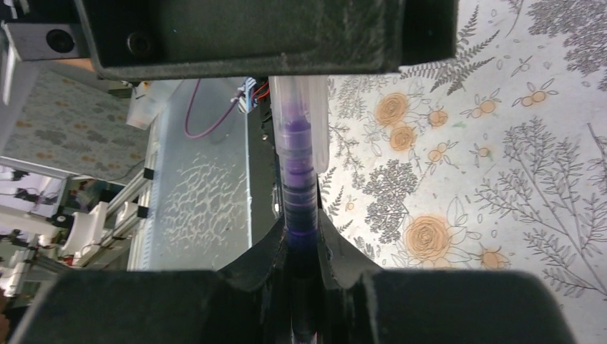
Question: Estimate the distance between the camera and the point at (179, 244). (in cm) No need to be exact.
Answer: Approximately 58 centimeters.

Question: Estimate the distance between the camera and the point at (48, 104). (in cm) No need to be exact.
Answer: Approximately 197 centimeters.

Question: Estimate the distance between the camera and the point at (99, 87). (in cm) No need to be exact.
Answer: Approximately 225 centimeters.

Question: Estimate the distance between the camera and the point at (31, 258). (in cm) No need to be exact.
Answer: Approximately 185 centimeters.

